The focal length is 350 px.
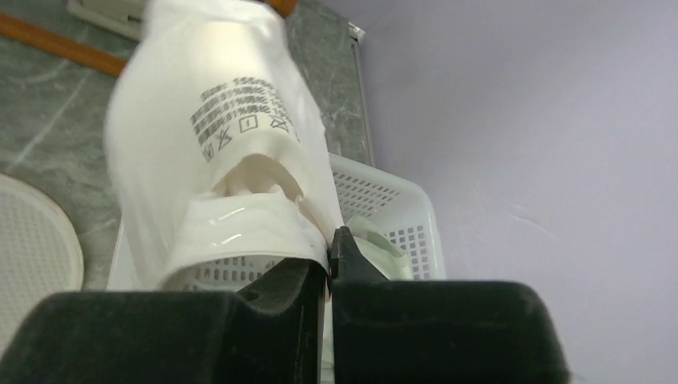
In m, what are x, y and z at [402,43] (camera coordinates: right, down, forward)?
(0.105, -0.268, 0.632)

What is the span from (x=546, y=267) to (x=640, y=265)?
0.087 meters

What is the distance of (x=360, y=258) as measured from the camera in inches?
4.02

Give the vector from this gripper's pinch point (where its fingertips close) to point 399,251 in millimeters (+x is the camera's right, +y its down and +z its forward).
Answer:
(63, 46, 219)

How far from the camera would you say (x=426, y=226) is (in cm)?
45.5

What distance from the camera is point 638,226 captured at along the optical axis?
0.345m

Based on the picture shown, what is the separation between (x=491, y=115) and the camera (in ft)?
1.581

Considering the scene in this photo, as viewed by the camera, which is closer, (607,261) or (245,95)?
(245,95)

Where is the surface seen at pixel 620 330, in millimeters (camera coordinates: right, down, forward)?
(276, 141, 344)

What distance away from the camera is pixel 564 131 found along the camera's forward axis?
408 mm

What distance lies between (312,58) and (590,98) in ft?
1.299

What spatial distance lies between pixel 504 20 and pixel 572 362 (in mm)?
440

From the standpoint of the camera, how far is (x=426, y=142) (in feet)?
1.836

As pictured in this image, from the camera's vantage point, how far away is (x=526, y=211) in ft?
1.406

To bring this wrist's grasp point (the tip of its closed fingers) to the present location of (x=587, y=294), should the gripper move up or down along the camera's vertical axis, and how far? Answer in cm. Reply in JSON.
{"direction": "down", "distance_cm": 9.4}

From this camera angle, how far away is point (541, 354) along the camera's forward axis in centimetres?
3.0

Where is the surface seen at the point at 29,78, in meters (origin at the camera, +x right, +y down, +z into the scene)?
(-0.281, -0.100, 0.306)

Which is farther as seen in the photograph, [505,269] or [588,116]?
[505,269]

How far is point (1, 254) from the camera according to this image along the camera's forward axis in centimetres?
25.8

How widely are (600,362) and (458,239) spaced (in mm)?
203

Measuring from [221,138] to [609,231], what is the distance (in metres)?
0.404

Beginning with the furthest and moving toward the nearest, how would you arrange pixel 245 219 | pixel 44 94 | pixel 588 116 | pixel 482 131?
pixel 482 131 > pixel 588 116 > pixel 44 94 > pixel 245 219

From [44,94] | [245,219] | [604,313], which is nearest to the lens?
[245,219]

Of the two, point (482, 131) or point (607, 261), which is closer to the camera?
point (607, 261)

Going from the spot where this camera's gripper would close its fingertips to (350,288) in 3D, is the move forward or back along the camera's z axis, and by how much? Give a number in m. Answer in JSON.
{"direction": "back", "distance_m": 0.114}

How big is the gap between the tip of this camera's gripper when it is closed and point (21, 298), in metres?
0.268

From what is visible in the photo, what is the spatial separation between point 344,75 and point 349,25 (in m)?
0.146
